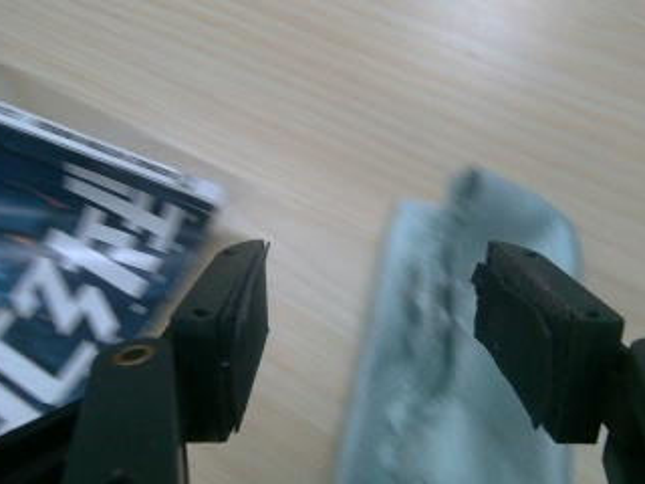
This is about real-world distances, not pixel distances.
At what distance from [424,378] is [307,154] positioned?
10.3 cm

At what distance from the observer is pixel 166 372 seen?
64 millimetres

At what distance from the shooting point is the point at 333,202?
0.18m

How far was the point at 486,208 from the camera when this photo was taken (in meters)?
0.18

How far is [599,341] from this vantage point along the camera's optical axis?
66 millimetres

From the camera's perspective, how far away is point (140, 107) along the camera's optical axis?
205mm

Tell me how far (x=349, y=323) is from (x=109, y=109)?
14.9cm

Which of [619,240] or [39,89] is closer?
[619,240]

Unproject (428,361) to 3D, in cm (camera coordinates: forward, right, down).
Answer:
(15.9, 3.9, 4.4)

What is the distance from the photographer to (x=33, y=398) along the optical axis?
15.3 cm

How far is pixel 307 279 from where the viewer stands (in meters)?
0.17

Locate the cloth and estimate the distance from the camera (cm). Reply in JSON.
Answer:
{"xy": [456, 353], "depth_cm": 16.0}

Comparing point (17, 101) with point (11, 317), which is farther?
point (17, 101)

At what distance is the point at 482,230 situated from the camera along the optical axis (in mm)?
175

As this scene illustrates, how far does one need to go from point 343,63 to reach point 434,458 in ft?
0.57

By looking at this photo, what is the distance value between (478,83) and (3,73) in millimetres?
230

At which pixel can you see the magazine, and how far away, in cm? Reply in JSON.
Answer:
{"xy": [39, 273], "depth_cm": 16.9}

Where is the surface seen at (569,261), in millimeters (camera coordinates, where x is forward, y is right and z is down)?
(169, 97, 7)

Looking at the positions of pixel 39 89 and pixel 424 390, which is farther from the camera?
pixel 39 89
